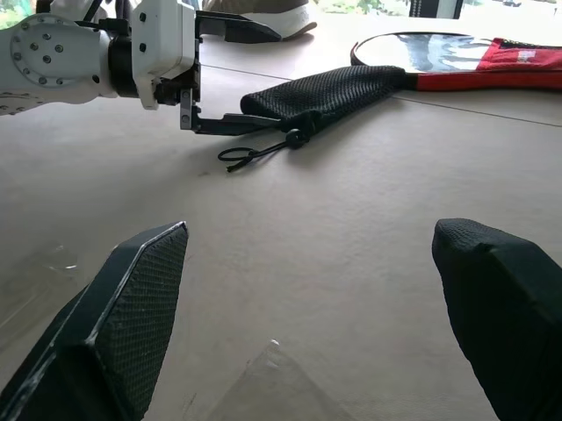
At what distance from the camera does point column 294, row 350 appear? 14.8 cm
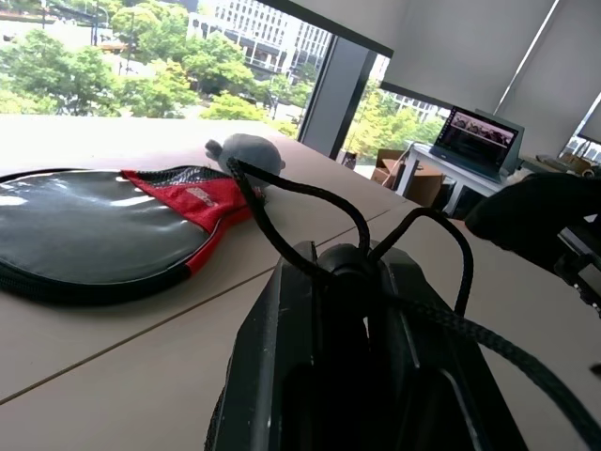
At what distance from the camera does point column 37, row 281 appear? 24.0 cm
